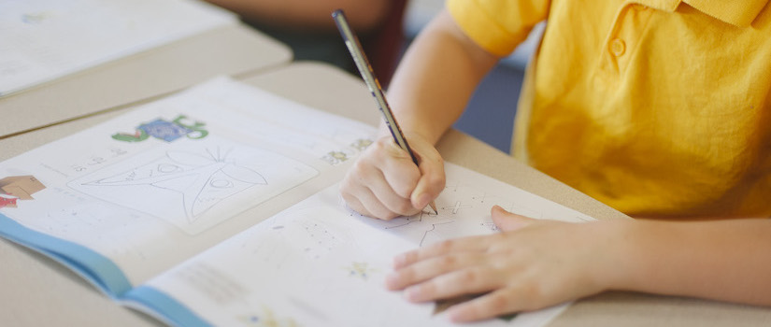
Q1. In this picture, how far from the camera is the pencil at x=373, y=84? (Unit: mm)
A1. Roughly 579 mm from the viewpoint.

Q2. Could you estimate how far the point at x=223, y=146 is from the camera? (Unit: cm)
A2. Somewhere near 67.4 cm.

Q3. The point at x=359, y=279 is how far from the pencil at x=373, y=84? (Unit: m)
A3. About 0.138 m.

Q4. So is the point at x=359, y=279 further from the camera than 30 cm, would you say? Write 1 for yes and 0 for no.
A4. 1

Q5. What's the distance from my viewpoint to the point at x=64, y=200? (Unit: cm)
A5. The point at x=64, y=200 sits about 59.5 cm away.

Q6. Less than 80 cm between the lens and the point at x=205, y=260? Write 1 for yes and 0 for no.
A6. 1

